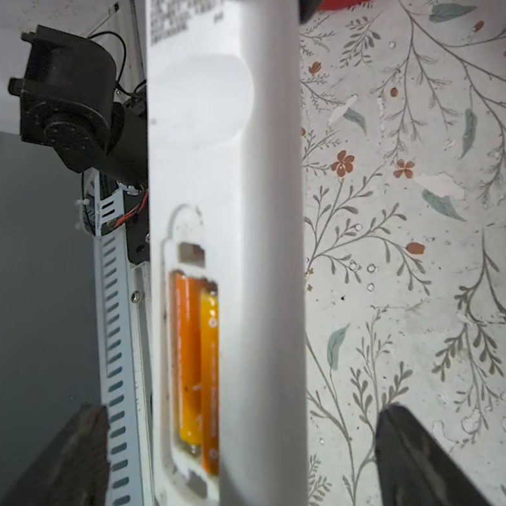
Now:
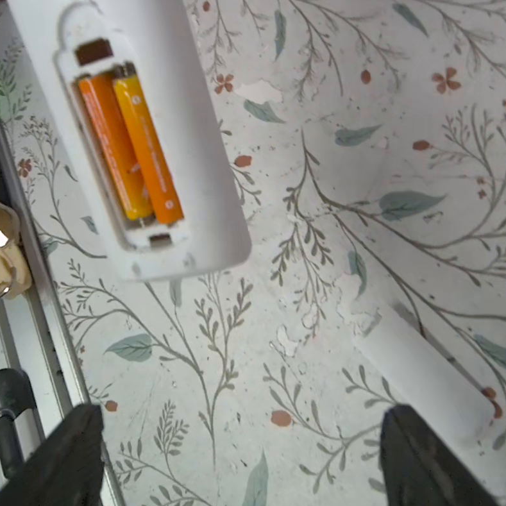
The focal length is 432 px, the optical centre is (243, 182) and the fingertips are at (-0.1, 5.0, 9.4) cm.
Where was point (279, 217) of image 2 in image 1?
[449, 312]
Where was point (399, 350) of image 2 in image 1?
out of view
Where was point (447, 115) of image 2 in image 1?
out of view
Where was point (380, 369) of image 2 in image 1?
out of view
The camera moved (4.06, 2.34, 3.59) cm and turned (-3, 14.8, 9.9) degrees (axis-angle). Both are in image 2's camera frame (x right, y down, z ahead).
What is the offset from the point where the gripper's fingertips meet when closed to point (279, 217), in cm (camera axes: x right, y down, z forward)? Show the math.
In image 1: (449, 312)
Lens distortion: small
Without the rotation = (449, 312) rotated by (3, -14.8, -9.9) degrees = (338, 253)
Disparity in x = 338 - 279 = 59 px
Pixels from centre = 338 - 243 = 95 px
Depth = (focal length * move right - pixels from centre * move ahead) / disparity = (432 * 4.06 - 95 * 3.59) / 59 = (1753.92 - 341.05) / 59 = 1412.87 / 59 = 23.9 cm
Right of the camera = (x - centre x) * depth / focal length = (279 - 243) * 23.9 / 432 = 2.0 cm
Down from the camera = (y - centre y) * depth / focal length = (217 - 182) * 23.9 / 432 = 1.9 cm
From the fingertips = (right, down, depth) - fingertips = (2.0, 1.9, 23.9) - (-0.1, 5.0, 9.4) = (2.1, -3.1, 14.5) cm
Between the fingers? no
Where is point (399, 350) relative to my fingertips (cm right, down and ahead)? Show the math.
In image 1: out of view, so can't triangulate
Depth ~ 19.6 cm
Right of the camera ~ 7.1 cm
Down from the camera ~ 7.2 cm
From the fingertips = (right, down, depth) - fingertips = (7.1, 7.2, 19.6) - (-0.1, 5.0, 9.4) = (7.2, 2.2, 10.2) cm
Between the fingers? no
